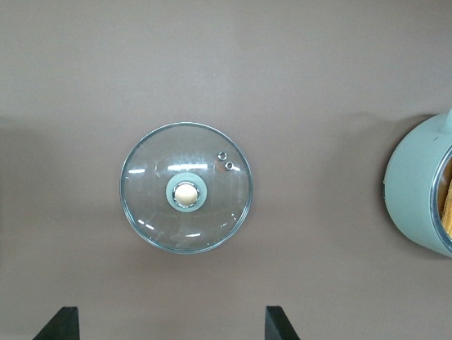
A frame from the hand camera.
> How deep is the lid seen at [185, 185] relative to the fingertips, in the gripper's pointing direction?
About 357 millimeters, forward only.
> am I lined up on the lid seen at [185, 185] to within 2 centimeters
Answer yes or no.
No
